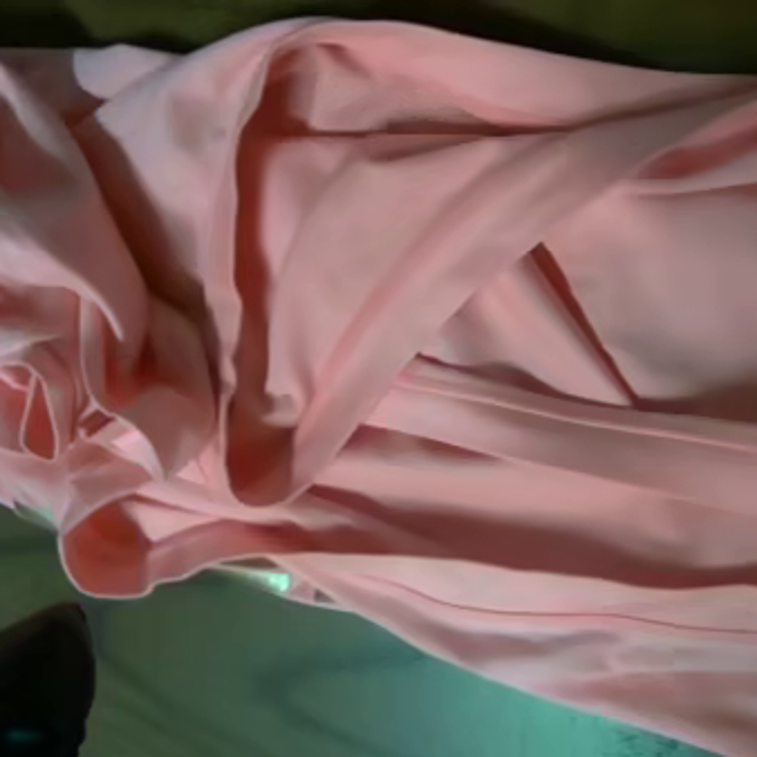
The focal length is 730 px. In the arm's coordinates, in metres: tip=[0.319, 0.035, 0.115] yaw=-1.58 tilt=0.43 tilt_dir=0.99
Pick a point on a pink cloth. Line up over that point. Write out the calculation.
Pink cloth: pixel (511, 334)
Spot straight below the gripper: (600, 456)
Offset right in the image ≈ -0.027 m
Offset up in the image ≈ 0.031 m
Image right, in the arm's axes = (cos(yaw), sin(yaw)) = (cos(-1.58), sin(-1.58)) = (-0.009, -1.000)
Image up, in the arm's axes = (-sin(yaw), cos(yaw)) = (1.000, -0.009)
Move = offset right * image right + offset up * image up = -0.027 * (-0.009, -1.000) + 0.031 * (1.000, -0.009) = (0.031, 0.027) m
Goal = tip + move = (0.319, 0.035) + (0.031, 0.027) = (0.350, 0.062) m
Length of the move = sqrt(0.031^2 + 0.027^2) = 0.041 m
Lined up to begin with (within 0.02 m)? 0.041 >= 0.02, so no
